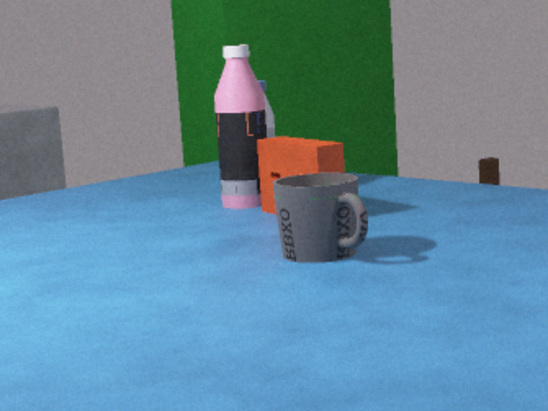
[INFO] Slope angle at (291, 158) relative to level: 90 deg
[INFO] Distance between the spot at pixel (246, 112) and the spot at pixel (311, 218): 31.0 cm
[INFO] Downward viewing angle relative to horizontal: 10 deg
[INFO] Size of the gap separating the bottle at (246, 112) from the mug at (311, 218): 22.8 cm
